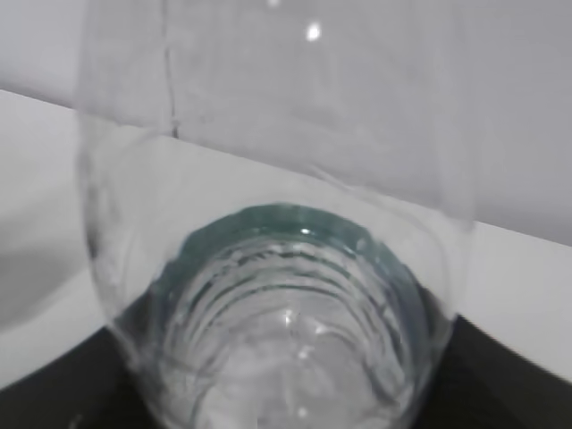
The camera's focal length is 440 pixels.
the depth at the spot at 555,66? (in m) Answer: 0.27
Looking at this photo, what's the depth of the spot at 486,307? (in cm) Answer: 27
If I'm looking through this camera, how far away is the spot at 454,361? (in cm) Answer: 7
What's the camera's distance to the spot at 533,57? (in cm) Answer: 28
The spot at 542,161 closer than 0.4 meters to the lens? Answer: yes
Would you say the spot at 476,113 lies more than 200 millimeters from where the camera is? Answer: yes
